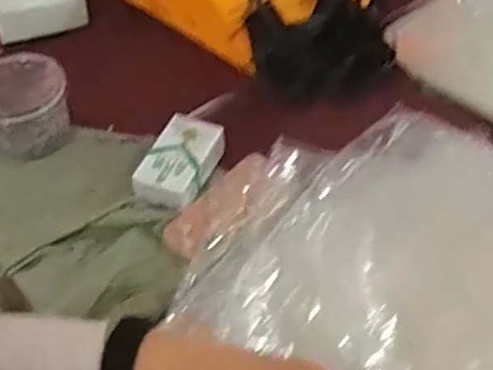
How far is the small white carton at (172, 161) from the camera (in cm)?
71.3
